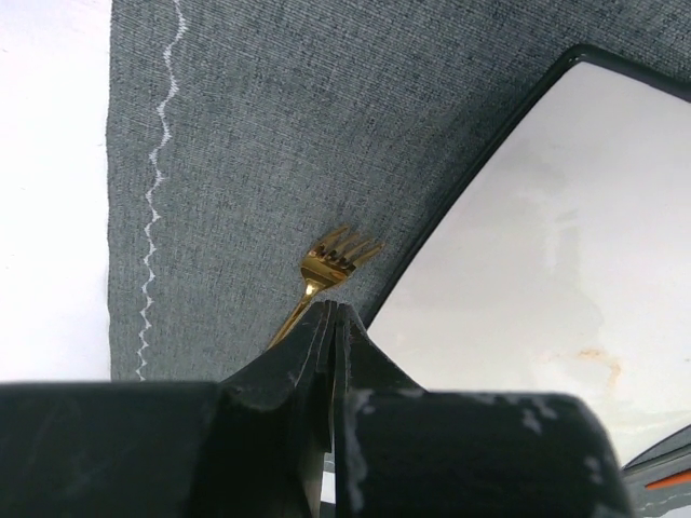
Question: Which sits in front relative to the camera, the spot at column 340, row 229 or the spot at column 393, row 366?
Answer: The spot at column 393, row 366

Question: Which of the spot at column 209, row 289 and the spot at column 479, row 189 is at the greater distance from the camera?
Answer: The spot at column 209, row 289

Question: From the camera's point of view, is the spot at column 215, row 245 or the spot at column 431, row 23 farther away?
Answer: The spot at column 215, row 245

